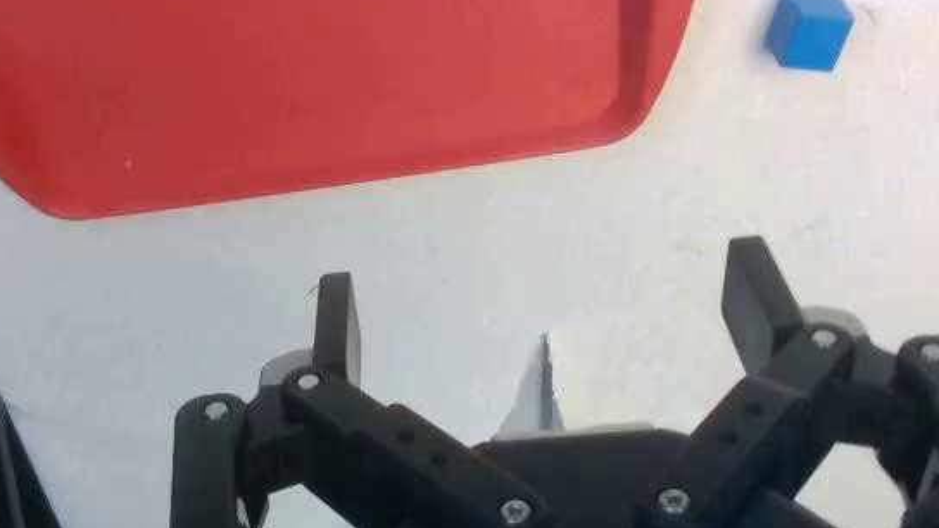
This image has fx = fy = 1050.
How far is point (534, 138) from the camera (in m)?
0.587
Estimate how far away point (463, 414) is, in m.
0.755
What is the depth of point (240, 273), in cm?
66.1
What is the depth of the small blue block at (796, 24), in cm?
53.2
